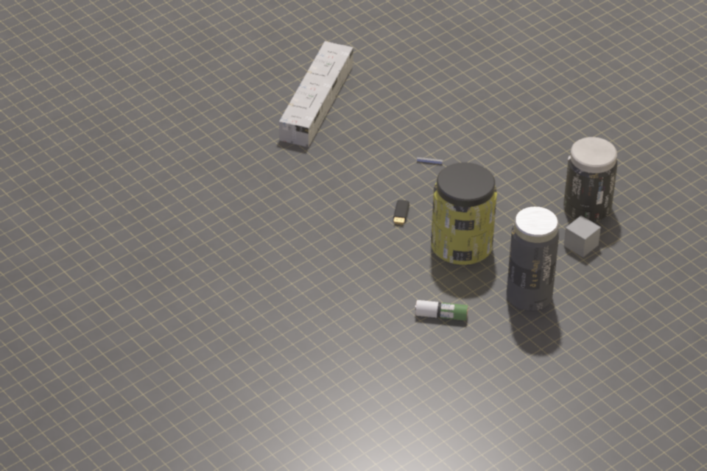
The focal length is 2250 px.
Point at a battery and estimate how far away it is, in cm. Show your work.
Pixel: (441, 310)
Endpoints: (415, 307), (467, 312)
Span in the image = √((467 - 415)² + (312 - 307)²) = 52 px
Actual span ≈ 7.1 cm
Depth = focal length × actual span / span in the image = 2250 × 7.1 / 52 = 307.2 cm
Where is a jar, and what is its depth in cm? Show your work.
Pixel: (532, 258)
Endpoints: (509, 256), (556, 261)
Span in the image = √((556 - 509)² + (261 - 256)²) = 47 px
Actual span ≈ 6.3 cm
Depth = focal length × actual span / span in the image = 2250 × 6.3 / 47 = 301.6 cm
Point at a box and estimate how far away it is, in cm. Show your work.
Pixel: (316, 94)
Endpoints: (300, 84), (332, 102)
Span in the image = √((332 - 300)² + (102 - 84)²) = 37 px
Actual span ≈ 5.5 cm
Depth = focal length × actual span / span in the image = 2250 × 5.5 / 37 = 334.5 cm
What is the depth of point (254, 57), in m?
3.481
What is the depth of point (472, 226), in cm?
308.9
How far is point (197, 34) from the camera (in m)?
3.521
